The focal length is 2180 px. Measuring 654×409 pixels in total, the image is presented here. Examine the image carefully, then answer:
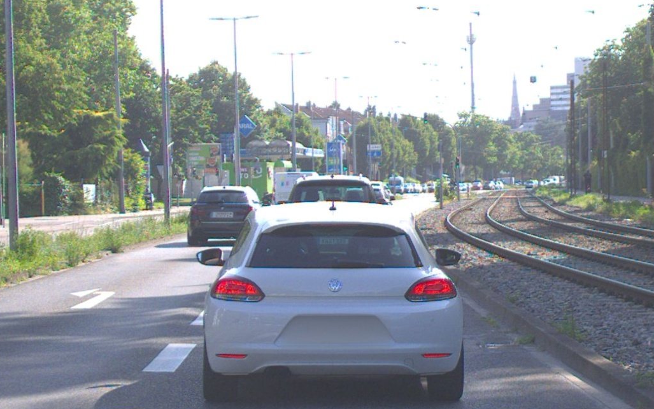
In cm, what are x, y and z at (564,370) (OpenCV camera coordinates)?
(198, 138, 1818)

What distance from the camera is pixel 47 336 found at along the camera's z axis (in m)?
22.6

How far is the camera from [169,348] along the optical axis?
20.2 metres

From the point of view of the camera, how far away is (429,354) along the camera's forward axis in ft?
45.6

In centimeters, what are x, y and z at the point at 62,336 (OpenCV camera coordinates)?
(-274, 135, 2263)

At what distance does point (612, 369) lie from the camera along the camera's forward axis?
16676 mm

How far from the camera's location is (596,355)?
17.9 metres

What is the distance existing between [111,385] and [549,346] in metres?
5.34

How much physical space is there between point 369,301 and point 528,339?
7982mm

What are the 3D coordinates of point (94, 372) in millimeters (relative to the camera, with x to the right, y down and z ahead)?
(-1935, 1386, 18241)

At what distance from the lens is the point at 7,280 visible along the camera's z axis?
3269 centimetres

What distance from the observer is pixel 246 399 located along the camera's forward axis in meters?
14.2

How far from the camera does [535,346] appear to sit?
20513 millimetres

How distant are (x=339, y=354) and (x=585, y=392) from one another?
3131 mm

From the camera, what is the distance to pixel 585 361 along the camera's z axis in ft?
58.7
